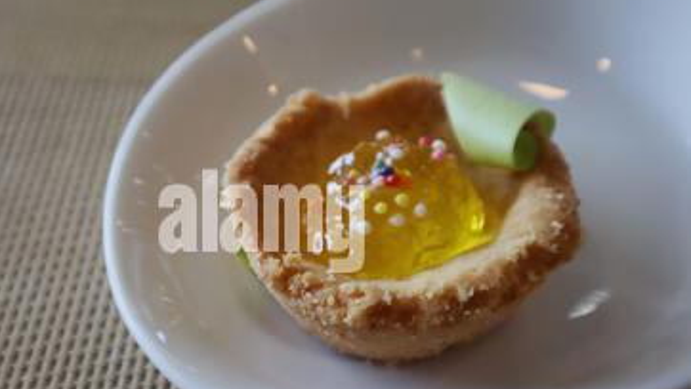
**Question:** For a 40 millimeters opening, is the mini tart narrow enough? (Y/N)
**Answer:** N

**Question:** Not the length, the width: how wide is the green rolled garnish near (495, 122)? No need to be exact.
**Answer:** around 15 millimeters

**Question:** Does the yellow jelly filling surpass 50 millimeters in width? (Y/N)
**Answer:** N

